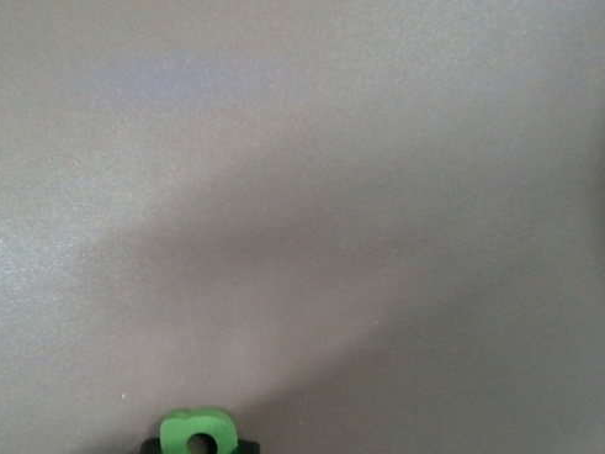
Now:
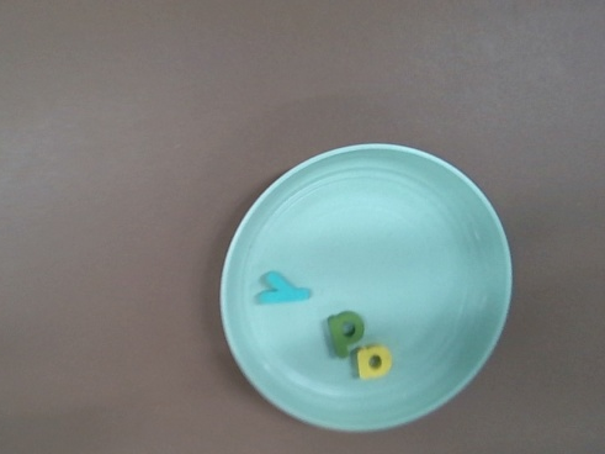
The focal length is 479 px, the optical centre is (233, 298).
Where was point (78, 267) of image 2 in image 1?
[350, 254]
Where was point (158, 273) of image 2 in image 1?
[523, 212]
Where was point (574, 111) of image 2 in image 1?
out of view
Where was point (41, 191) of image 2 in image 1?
[232, 112]
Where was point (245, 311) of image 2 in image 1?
out of view
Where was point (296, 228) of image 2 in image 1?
out of view
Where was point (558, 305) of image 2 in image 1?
out of view
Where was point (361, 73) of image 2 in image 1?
out of view
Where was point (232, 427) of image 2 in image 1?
out of view
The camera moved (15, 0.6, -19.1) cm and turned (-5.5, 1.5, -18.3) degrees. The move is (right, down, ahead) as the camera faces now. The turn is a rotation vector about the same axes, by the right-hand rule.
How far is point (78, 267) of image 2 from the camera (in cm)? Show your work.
Same point in image 1: (350, 254)
Lens distortion: small
Without the rotation = (350, 254) rotated by (5.5, -1.5, 18.3) degrees = (353, 246)
Parallax in x = 353 - 78 = 275 px
Pixels from centre = 353 - 233 = 120 px
Depth = (focal length · move right - pixels from centre · move ahead) / parallax = (479 · 15 - 120 · (-19.1)) / 275 = (7185 - (-2292)) / 275 = 9477 / 275 = 34.5 cm
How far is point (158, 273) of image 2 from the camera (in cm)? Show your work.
Same point in image 1: (523, 212)
Lens distortion: small
Without the rotation = (523, 212) rotated by (5.5, -1.5, 18.3) degrees = (529, 260)
Parallax in x = 529 - 158 = 371 px
Pixels from centre = 529 - 233 = 296 px
Depth = (focal length · move right - pixels from centre · move ahead) / parallax = (479 · 15 - 296 · (-19.1)) / 371 = (7185 - (-5653.6)) / 371 = 12838.6 / 371 = 34.6 cm
